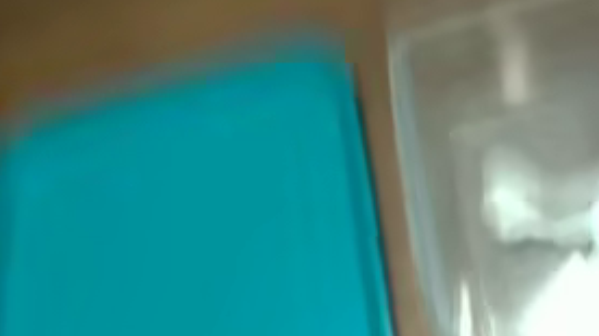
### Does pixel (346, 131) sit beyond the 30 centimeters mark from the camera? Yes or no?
yes

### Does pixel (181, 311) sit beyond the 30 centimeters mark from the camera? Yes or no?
yes

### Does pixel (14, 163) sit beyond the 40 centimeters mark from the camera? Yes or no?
yes

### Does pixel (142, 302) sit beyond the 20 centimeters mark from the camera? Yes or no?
yes

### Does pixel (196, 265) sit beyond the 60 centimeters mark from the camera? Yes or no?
no

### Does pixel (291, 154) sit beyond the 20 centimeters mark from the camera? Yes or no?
yes

